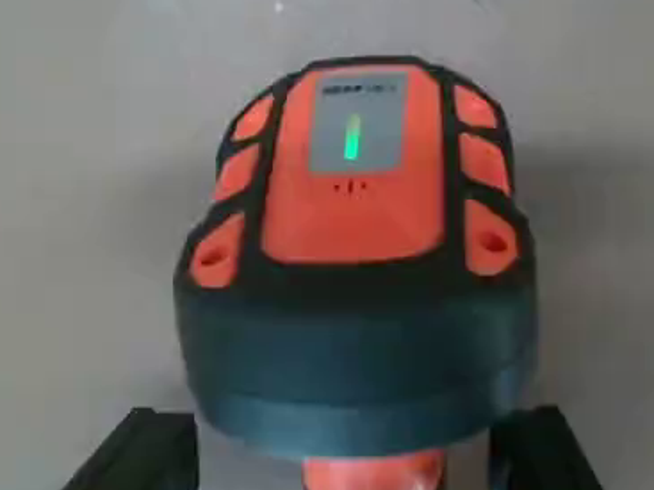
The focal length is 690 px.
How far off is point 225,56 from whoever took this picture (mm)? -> 197 millimetres
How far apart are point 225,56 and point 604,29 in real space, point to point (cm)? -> 10.8 centimetres
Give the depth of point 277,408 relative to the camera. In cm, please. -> 11.0 centimetres
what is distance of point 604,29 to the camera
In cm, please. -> 18.4 centimetres
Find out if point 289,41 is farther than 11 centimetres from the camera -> yes
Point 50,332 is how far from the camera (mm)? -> 224 millimetres
